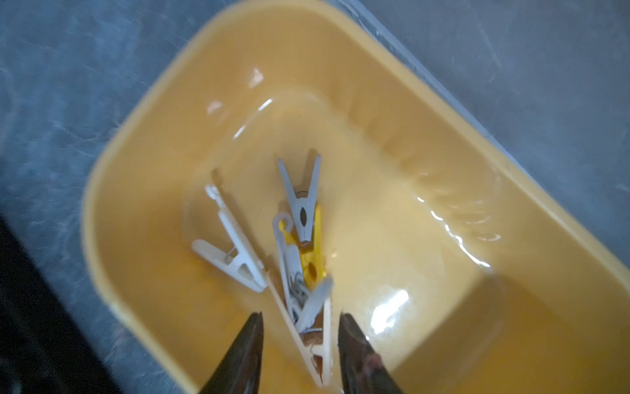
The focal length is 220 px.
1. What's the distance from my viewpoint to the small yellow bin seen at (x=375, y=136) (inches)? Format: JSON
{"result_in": 5.8}
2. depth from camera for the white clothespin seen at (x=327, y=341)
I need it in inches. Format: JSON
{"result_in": 5.8}
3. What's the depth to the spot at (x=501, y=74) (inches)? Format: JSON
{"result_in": 6.2}
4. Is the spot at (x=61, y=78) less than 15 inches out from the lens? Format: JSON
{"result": true}
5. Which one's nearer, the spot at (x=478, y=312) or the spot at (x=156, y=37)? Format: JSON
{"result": "spot at (x=478, y=312)"}
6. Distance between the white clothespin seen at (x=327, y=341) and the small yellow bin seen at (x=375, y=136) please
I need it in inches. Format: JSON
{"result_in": 5.2}
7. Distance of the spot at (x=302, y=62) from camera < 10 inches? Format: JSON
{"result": true}
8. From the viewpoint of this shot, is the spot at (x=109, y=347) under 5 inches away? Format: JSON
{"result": false}
